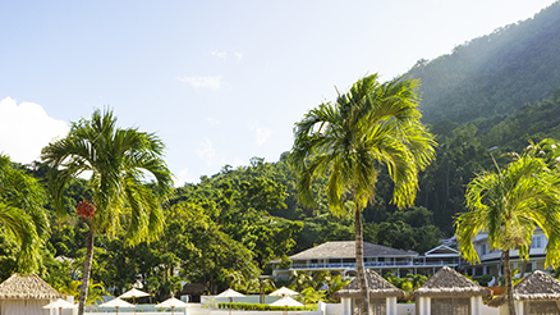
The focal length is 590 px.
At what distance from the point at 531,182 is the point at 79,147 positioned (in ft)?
26.4

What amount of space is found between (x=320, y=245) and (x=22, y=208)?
153 feet

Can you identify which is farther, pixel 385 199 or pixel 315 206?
pixel 385 199

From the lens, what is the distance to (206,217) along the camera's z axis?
46.0 m

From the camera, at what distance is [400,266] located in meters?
53.6

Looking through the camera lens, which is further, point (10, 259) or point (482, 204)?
point (10, 259)

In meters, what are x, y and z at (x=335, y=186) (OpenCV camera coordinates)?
(0.95, 0.51, 10.39)

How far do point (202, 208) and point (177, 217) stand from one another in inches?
238

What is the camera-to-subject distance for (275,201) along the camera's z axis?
60.9 metres

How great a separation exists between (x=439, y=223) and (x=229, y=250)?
34605 millimetres

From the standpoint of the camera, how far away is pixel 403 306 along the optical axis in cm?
2883

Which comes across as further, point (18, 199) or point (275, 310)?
point (275, 310)

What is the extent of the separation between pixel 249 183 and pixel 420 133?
5062 centimetres

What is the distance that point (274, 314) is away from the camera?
28.1 m

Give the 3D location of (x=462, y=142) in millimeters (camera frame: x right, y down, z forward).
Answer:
(21590, -1611, 72979)

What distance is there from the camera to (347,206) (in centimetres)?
1047

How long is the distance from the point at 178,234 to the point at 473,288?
22629 millimetres

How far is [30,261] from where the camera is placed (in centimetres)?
1042

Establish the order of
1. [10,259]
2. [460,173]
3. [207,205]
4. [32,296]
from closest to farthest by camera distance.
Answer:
1. [32,296]
2. [10,259]
3. [207,205]
4. [460,173]

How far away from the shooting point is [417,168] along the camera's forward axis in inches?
423

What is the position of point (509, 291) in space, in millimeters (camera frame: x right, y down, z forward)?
(4232, 2497, 11204)

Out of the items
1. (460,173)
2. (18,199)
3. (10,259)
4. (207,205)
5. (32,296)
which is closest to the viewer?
(18,199)

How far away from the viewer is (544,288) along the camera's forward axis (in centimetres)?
2567
